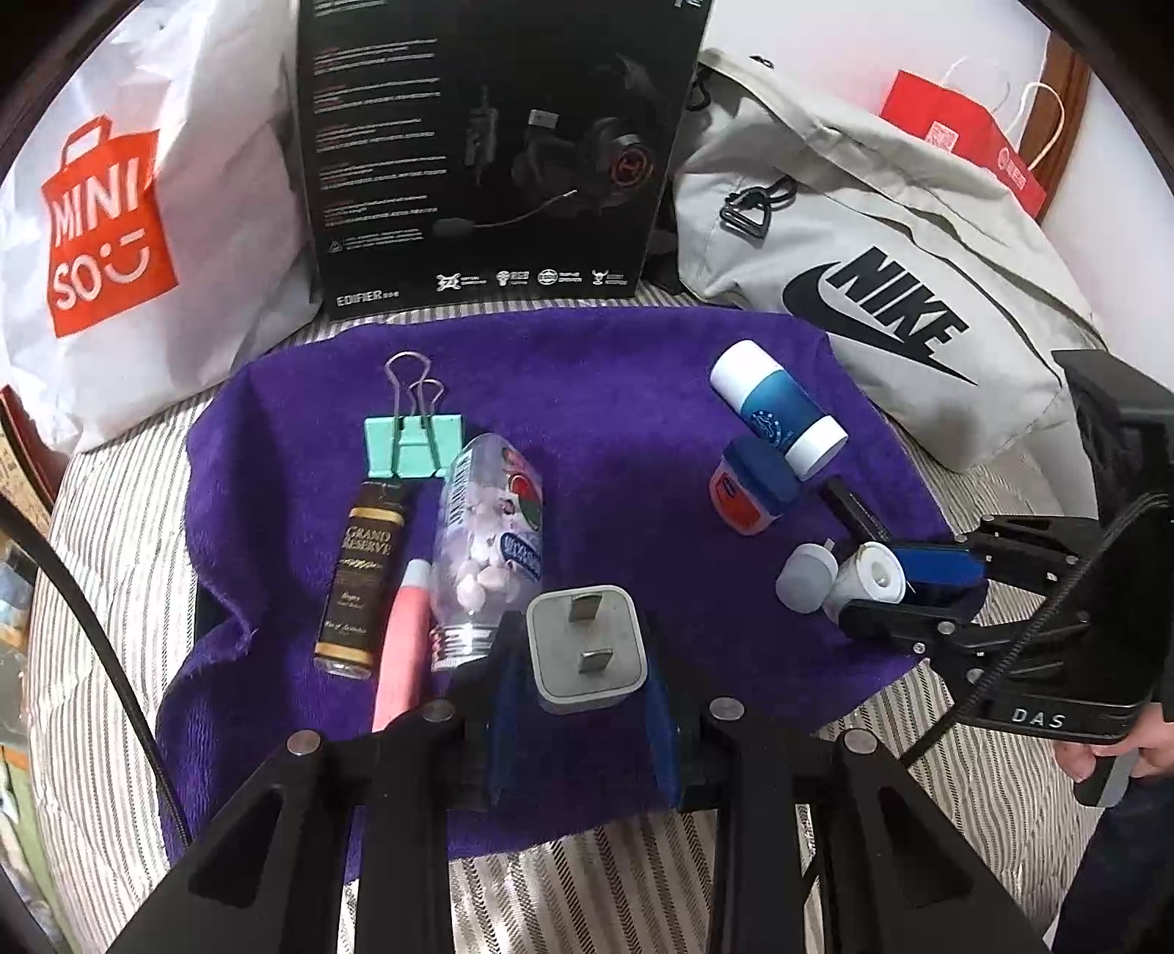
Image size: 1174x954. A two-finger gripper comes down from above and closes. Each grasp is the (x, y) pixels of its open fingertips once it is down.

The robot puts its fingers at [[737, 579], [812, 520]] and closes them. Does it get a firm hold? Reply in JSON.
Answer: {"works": false, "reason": "slips"}

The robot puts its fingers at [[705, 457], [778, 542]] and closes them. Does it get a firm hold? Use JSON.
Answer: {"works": true}

